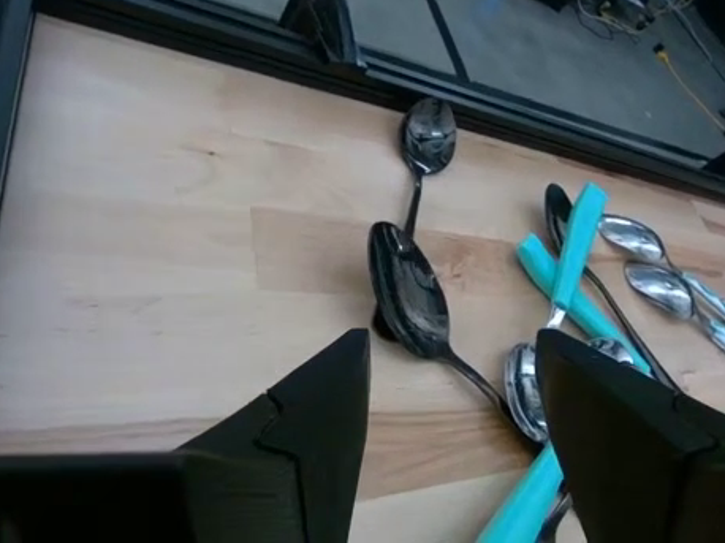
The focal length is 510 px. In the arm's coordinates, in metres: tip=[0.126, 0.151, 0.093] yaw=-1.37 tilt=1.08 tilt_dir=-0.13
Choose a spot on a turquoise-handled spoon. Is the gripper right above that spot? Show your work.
Turquoise-handled spoon: pixel (569, 250)
Spot straight below the gripper: (286, 468)
Gap right in the picture ≈ 0.151 m
Gap up in the picture ≈ 0.142 m
Picture right, in the arm's axes = (cos(yaw), sin(yaw)) = (cos(-1.37), sin(-1.37)) = (0.199, -0.980)
Picture up, in the arm's axes = (-sin(yaw), cos(yaw)) = (0.980, 0.199)
Move = gap right · picture right + gap up · picture up = 0.151 · (0.199, -0.980) + 0.142 · (0.980, 0.199) = (0.169, -0.120) m
New position = tip + move = (0.126, 0.151) + (0.169, -0.120) = (0.295, 0.031) m
Length of the move = √(0.169² + (-0.120)²) = 0.207 m
Lined up (within 0.02 m)? 0.207 ≥ 0.02, so no
